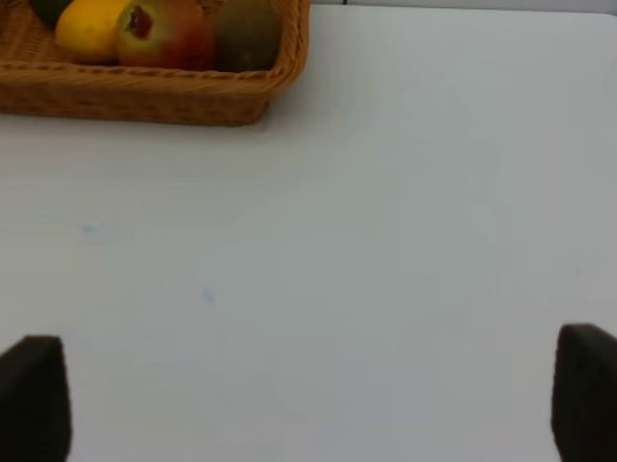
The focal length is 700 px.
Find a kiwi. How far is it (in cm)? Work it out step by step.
Position in the image: (249, 21)
Opposite edges: (215, 33), (280, 33)
Apparent size = 280 − 215 = 65 px
Physical size ≈ 5.2 cm
Depth = focal length × physical size ÷ apparent size = 700 × 5.2 ÷ 65 = 56.0 cm
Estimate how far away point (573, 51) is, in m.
0.64
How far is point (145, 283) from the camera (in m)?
0.45
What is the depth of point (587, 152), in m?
0.55
